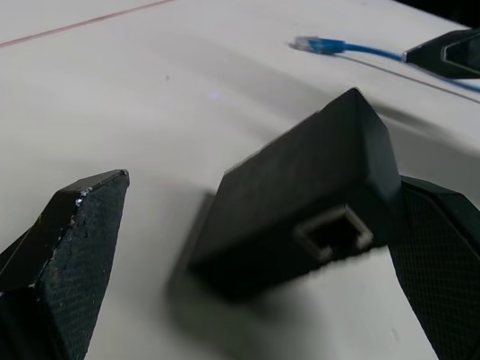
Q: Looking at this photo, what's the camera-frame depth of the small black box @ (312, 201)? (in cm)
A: Approx. 7.9 cm
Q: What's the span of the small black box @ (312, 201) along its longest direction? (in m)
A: Approx. 0.061 m
